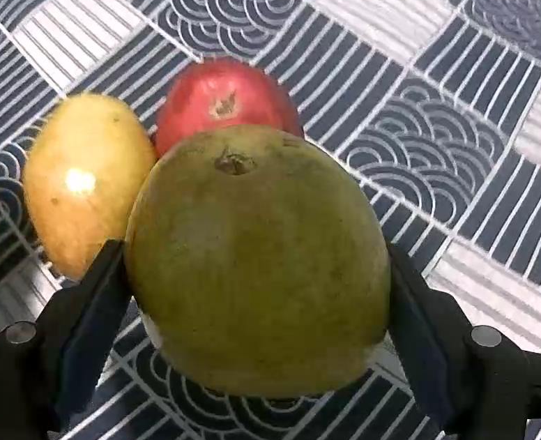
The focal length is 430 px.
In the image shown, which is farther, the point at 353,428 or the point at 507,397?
the point at 353,428

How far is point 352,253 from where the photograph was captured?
8.5 cm

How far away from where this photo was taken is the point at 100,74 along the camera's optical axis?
0.24m

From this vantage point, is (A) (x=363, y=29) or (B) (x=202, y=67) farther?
(A) (x=363, y=29)

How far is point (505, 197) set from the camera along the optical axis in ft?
0.66

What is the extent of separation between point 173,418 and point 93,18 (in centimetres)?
24.4

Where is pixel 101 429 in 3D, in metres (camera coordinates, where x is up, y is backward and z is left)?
(-0.095, -0.163, 0.071)

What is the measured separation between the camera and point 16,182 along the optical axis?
21.4 centimetres

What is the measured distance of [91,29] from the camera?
246mm

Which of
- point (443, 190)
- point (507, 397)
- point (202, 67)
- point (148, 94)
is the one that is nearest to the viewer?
point (507, 397)

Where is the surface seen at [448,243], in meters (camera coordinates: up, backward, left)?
(-0.014, -0.196, -0.086)

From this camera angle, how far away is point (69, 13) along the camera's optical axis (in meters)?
0.25

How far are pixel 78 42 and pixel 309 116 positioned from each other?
0.524 feet

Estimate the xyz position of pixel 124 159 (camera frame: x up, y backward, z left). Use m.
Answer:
(0.023, -0.163, 0.058)

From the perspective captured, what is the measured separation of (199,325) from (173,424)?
10.9cm

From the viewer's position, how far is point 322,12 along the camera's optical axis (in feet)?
0.79

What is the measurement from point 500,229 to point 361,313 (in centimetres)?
14.4

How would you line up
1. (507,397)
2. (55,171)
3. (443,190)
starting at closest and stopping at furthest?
(507,397) < (55,171) < (443,190)

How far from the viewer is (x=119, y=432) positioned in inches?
6.40

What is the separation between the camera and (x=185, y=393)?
173 millimetres

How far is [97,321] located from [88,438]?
11.6 centimetres

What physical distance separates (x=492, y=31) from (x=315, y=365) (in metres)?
0.26

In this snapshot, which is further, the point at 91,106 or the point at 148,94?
the point at 148,94
